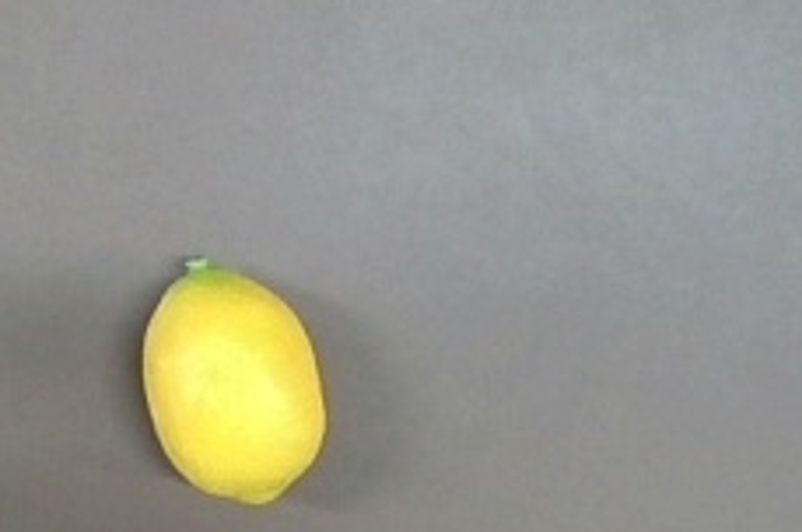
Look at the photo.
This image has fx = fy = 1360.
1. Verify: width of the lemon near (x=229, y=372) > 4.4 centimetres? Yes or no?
Yes
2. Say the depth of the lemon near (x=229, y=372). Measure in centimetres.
Roughly 46.8 centimetres
